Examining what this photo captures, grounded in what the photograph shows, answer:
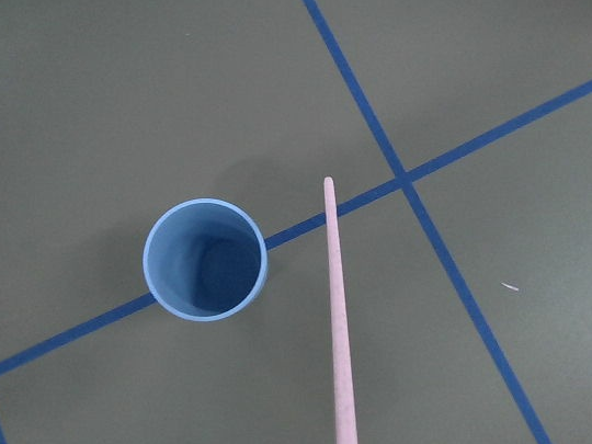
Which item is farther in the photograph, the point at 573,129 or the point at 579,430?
the point at 573,129

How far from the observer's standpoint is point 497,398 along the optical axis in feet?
1.311

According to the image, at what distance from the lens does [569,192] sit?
41.6 cm

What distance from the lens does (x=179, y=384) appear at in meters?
0.405

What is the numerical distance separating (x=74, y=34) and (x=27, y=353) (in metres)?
0.268

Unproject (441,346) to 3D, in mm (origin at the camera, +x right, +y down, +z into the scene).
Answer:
(118, 101, 405)

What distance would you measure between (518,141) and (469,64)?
0.078 m

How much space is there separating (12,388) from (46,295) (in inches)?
3.07

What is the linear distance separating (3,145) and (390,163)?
0.323m

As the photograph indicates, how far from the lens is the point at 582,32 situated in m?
0.431

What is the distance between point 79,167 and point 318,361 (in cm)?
25.4

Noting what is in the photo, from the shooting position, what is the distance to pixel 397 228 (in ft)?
1.367

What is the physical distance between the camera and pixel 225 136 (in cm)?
42.8

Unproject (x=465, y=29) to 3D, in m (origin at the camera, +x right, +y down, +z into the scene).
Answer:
(0.145, -0.165, 0.434)

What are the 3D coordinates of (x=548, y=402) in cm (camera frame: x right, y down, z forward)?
(20.3, 14.5, 39.8)

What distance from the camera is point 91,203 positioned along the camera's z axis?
0.423 m

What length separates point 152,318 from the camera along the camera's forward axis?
411 millimetres

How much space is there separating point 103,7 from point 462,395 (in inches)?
17.37

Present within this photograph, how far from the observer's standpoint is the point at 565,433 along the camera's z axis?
0.395m
